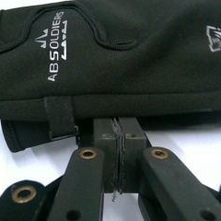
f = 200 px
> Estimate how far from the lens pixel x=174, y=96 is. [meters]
About 0.091 m from the camera.
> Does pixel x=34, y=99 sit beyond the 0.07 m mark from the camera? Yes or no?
Yes.
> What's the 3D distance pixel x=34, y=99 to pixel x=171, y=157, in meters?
It's about 0.060 m.
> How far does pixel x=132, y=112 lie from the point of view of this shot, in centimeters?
Roughly 9.1 cm from the viewpoint.
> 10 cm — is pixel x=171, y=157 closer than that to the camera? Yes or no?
Yes.
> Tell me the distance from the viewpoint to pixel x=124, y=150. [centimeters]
It's roughly 7.8 cm from the lens.
